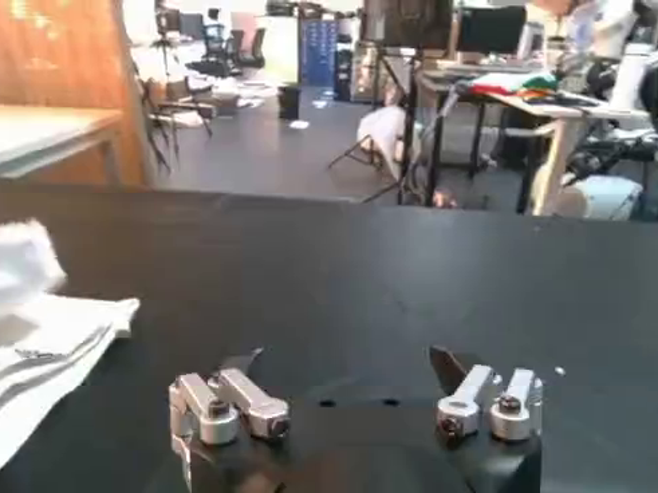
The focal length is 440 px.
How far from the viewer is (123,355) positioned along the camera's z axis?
32.8 cm

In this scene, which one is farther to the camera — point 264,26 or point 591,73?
point 264,26

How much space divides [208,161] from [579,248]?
3487mm

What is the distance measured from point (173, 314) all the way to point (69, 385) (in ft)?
0.349

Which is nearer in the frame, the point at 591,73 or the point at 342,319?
the point at 342,319

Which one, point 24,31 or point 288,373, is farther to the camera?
point 24,31

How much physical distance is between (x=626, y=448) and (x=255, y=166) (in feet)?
11.418

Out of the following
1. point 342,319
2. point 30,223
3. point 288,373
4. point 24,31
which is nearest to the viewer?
point 288,373

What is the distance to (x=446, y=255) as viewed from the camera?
0.490 meters

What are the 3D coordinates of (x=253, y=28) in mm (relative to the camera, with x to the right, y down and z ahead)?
(-951, -2754, 5535)

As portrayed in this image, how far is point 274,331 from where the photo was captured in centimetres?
35.9

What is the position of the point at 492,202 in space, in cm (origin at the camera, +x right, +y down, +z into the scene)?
(111.2, -29.5, 296.8)

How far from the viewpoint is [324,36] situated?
5605mm

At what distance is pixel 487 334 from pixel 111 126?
1166 mm

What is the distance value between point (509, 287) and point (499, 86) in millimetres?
1504

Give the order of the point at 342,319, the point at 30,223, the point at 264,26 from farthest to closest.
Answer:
the point at 264,26, the point at 30,223, the point at 342,319

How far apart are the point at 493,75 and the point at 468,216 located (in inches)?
61.75

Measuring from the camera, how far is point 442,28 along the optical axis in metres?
2.056

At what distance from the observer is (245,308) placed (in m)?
0.387

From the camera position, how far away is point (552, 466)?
25.0 cm

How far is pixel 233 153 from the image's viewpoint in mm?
3894

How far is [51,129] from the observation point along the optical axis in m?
1.015

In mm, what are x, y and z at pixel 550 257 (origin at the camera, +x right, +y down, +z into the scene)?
(249, 13, 490)
